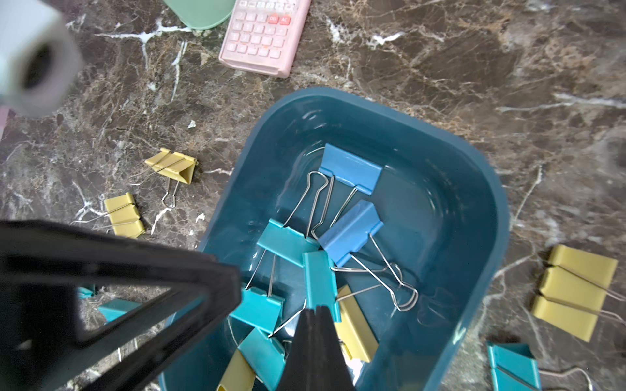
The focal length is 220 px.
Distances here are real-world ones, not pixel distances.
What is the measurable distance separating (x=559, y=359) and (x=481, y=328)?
0.158ft

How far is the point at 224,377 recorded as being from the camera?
18.1cm

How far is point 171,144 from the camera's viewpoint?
0.262 m

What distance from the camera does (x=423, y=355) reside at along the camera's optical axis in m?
0.126

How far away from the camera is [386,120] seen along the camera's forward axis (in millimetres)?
136

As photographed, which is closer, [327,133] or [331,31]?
[327,133]

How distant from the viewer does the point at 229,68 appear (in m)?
0.248

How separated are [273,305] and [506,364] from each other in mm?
177

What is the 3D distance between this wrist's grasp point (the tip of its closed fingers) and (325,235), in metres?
0.090

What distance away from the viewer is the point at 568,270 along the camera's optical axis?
14.7cm

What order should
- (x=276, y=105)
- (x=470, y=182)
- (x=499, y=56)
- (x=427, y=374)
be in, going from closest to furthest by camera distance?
(x=427, y=374) → (x=470, y=182) → (x=276, y=105) → (x=499, y=56)

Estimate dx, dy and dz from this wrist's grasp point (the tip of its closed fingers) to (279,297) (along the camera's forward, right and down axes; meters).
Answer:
(0.105, -0.029, 0.036)

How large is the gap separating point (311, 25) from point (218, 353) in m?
0.315

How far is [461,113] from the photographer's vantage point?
18.2cm

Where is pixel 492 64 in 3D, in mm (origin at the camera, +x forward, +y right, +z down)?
(179, 149, -100)

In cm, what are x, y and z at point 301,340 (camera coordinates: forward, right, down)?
(7.4, -0.3, 4.5)

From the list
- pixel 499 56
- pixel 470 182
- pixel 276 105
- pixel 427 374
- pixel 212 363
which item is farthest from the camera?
pixel 212 363

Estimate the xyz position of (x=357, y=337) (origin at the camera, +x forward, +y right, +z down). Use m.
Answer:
(0.171, 0.037, 0.103)

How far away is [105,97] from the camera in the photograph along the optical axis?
0.299m

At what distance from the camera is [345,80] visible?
0.211m

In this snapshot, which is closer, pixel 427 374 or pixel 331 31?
pixel 427 374

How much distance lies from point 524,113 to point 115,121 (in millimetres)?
443

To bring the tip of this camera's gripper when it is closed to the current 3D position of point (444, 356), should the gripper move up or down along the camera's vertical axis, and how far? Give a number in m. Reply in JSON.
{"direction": "down", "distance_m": 0.025}

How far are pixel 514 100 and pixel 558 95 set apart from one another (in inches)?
1.08

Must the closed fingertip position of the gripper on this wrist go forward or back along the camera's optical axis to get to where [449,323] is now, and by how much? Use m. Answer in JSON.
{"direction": "forward", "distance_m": 0.025}

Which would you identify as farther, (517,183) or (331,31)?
(331,31)

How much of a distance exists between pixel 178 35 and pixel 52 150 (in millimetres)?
252
